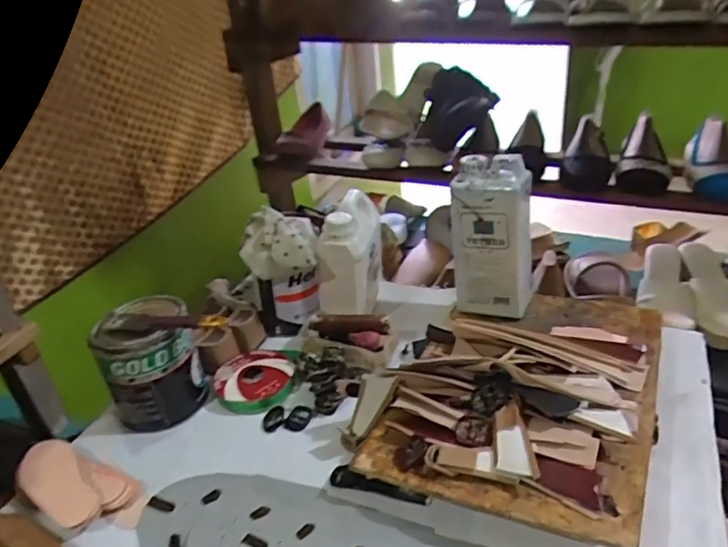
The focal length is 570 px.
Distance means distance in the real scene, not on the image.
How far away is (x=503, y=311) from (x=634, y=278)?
1.439ft

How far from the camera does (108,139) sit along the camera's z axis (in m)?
1.190

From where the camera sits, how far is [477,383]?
58.5 cm

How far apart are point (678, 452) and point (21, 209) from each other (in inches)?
42.95

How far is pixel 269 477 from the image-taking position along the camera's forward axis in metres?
0.612

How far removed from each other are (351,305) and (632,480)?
418 millimetres

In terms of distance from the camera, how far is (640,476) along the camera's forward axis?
50.4cm

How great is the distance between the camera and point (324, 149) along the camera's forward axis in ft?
4.125

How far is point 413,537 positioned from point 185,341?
1.084ft

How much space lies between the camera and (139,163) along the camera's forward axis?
50.04 inches

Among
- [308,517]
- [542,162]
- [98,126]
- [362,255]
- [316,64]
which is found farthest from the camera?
[316,64]

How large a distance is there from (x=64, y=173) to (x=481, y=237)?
0.830 metres

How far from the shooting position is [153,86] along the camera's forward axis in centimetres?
127.7

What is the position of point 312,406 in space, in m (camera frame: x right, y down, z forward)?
(-0.062, 0.161, 0.692)

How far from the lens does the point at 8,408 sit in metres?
0.941

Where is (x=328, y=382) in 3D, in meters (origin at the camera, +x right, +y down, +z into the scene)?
(-0.042, 0.126, 0.667)

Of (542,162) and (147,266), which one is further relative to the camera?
(147,266)

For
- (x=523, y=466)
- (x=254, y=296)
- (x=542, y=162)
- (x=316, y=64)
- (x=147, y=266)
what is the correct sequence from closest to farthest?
1. (x=523, y=466)
2. (x=254, y=296)
3. (x=542, y=162)
4. (x=147, y=266)
5. (x=316, y=64)

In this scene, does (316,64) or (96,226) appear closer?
(96,226)

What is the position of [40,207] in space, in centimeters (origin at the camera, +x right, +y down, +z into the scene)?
(-60.3, -12.3, 106.9)

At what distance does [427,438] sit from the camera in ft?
1.832

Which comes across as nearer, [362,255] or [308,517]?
[308,517]

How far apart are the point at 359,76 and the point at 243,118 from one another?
1.406 meters
